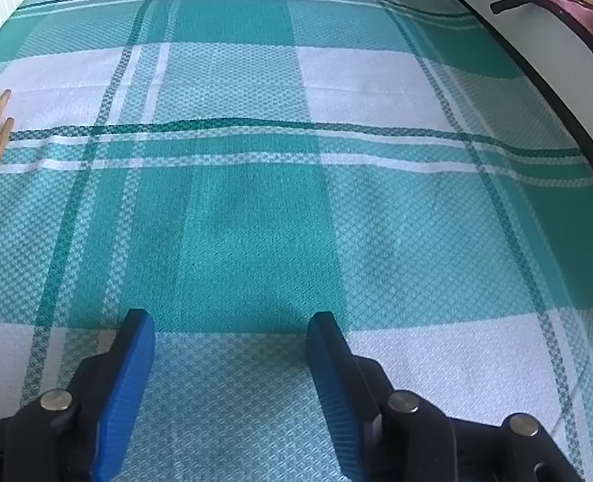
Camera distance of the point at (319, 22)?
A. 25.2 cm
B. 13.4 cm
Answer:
A
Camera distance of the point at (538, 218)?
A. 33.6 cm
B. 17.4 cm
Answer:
B
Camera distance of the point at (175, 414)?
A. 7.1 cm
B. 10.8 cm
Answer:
B
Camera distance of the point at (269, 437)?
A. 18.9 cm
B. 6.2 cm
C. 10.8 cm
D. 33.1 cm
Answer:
C
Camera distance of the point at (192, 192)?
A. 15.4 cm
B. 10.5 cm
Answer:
A
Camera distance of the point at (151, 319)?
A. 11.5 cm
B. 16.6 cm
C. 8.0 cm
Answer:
A
